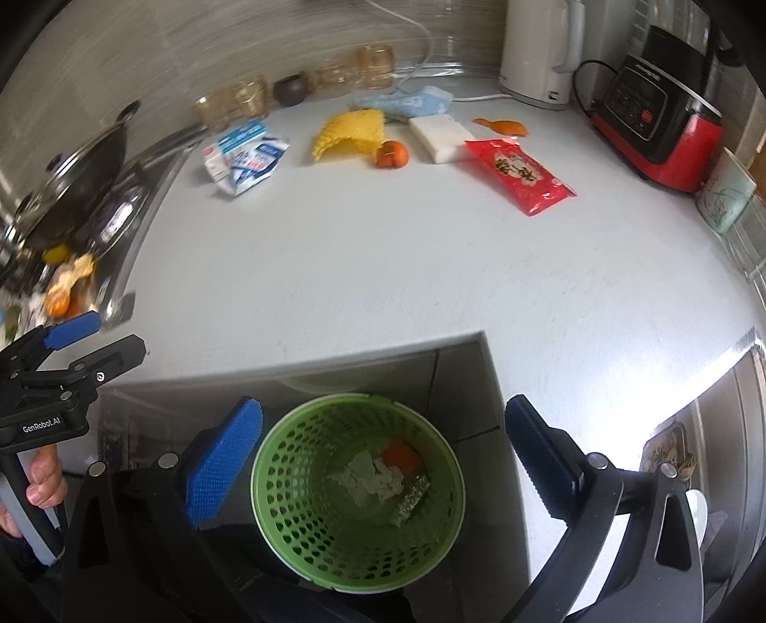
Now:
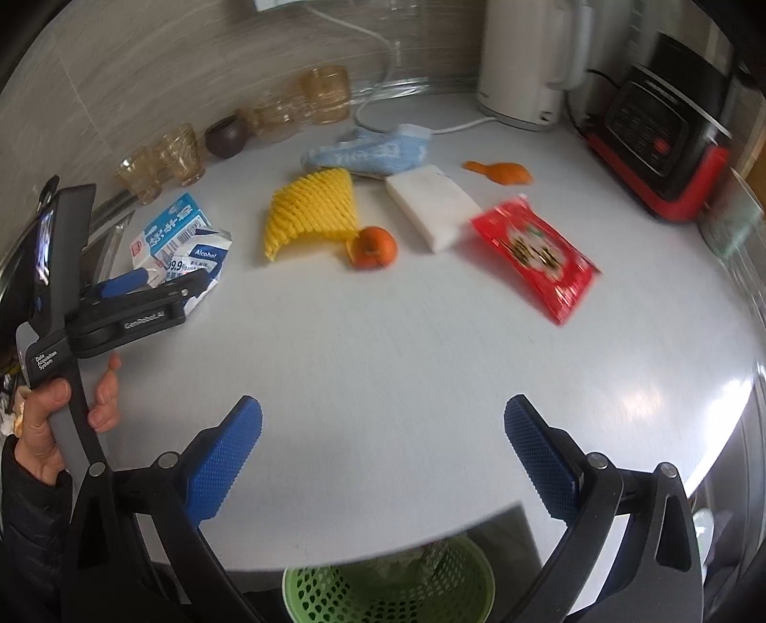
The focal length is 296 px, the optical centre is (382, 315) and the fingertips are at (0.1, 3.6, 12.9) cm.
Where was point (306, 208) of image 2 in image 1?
[347, 126]
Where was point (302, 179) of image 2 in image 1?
[347, 113]
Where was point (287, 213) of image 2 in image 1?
[333, 129]
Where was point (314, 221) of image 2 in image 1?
[351, 133]
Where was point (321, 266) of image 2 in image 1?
[352, 166]
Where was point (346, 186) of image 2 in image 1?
[379, 118]
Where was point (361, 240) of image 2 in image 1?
[383, 149]
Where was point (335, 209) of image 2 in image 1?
[368, 129]
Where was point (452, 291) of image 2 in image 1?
[446, 184]
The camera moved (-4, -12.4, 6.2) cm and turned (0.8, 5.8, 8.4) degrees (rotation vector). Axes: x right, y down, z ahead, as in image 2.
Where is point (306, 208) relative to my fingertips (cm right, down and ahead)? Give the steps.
Match in image 1: (347, 126)
Lens distortion: too large to triangulate
Depth by eye: about 24.5 cm
Right of the camera: about -6.7 cm
Down from the camera: about -9.5 cm
Offset = (right, down, depth) - fingertips = (-6.7, -9.5, 24.5) - (0.1, 3.6, 12.9) = (-6.8, -13.1, 11.6) cm
Between the fingers? no
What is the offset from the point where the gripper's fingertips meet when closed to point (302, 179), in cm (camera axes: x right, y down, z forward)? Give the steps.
Match in image 1: (347, 113)
Lens distortion: too large to triangulate
Depth by eye: about 27.0 cm
Right of the camera: about -8.1 cm
Down from the camera: about -13.8 cm
Offset = (right, down, depth) - fingertips = (-8.1, -13.8, 27.0) - (0.1, 3.6, 12.9) = (-8.2, -17.4, 14.1) cm
Between the fingers? no
